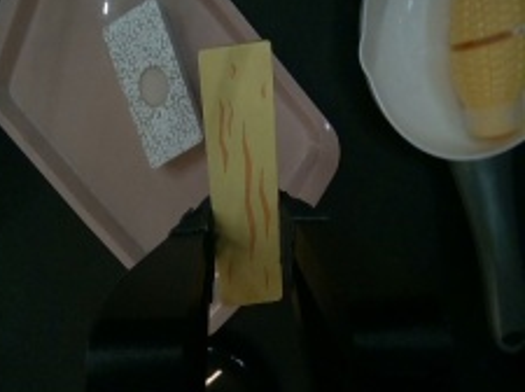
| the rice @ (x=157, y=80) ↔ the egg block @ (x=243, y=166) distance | 11 cm. |
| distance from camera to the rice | 22 cm. |
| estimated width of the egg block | 2 cm. |
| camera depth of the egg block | 12 cm. |
